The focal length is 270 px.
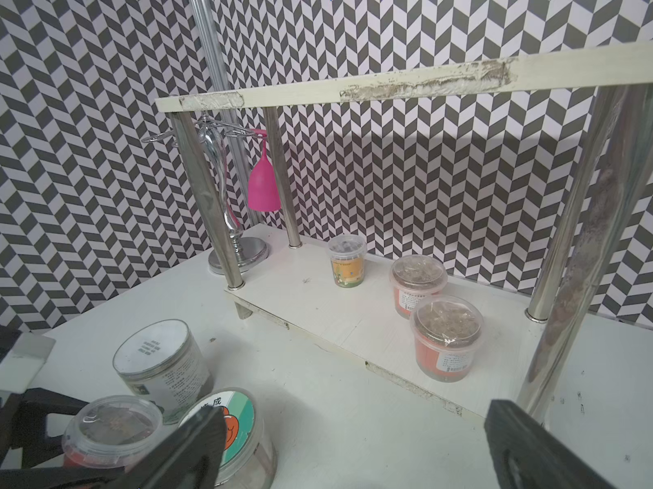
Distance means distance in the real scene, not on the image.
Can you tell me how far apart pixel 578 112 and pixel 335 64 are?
1.373 feet

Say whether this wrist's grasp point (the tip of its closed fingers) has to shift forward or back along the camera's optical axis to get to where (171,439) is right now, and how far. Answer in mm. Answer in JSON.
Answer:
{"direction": "back", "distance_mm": 20}

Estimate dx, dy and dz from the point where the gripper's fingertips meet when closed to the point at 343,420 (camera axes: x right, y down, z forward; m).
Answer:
(0.016, 0.153, 0.241)

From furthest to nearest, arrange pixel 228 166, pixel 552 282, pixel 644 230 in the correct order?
pixel 228 166 → pixel 644 230 → pixel 552 282

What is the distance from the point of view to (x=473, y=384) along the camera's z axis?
0.285m

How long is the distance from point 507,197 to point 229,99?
17.55 inches

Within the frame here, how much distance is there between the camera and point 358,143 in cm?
59.7

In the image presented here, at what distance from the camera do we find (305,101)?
0.761 ft

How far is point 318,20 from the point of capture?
555 millimetres

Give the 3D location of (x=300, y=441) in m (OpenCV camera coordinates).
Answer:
(-0.030, 0.222, 0.319)

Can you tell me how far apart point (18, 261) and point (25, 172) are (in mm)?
154

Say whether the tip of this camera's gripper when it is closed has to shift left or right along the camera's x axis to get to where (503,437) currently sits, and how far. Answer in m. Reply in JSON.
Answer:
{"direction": "right", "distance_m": 0.046}

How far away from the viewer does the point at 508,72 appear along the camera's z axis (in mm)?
144

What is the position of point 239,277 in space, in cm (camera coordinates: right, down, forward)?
(-15.2, 5.7, 49.1)

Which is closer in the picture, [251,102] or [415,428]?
[251,102]

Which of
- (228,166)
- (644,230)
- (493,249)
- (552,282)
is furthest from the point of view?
(228,166)

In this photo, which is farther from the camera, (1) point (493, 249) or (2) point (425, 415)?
(1) point (493, 249)

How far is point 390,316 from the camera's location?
387mm

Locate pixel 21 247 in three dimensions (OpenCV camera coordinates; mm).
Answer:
(-571, 6, 542)

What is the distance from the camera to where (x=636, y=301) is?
39.6 centimetres

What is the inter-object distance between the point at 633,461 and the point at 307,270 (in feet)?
1.527

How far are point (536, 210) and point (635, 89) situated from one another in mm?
367

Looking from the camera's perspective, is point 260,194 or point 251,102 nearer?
point 251,102

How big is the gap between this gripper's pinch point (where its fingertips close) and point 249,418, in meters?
0.220

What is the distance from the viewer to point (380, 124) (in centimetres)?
55.3

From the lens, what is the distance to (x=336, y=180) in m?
0.676

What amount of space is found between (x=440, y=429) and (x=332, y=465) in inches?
5.25
